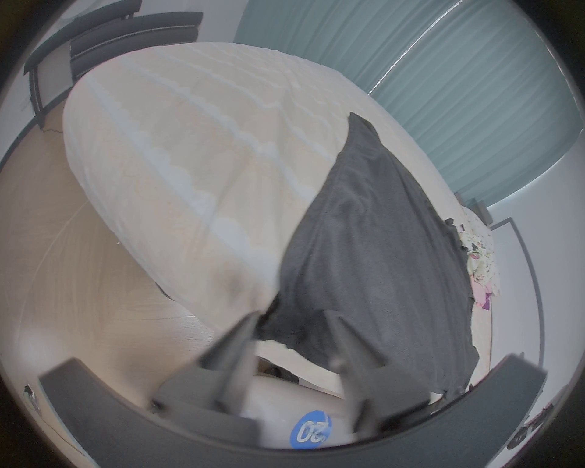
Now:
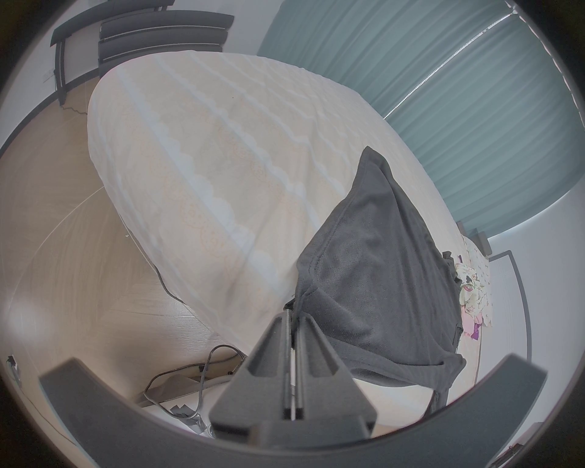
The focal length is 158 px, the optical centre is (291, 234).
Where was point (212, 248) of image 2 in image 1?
[168, 220]
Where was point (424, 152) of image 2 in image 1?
[412, 126]
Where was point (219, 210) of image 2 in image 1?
[176, 178]
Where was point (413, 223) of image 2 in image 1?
[410, 186]
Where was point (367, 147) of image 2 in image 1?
[351, 113]
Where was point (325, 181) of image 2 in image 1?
[303, 143]
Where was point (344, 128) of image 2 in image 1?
[323, 97]
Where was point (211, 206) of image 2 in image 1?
[167, 175]
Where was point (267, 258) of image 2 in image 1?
[234, 224]
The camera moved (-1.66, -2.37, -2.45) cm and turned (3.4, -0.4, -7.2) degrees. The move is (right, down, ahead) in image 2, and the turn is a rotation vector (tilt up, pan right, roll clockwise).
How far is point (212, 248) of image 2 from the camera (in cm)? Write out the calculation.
In image 1: (168, 220)
Lens distortion: too large to triangulate
Depth by eye ~ 11.1 cm
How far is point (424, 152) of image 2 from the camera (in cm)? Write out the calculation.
In image 1: (412, 126)
Lens distortion: too large to triangulate
Depth by eye ~ 106.6 cm
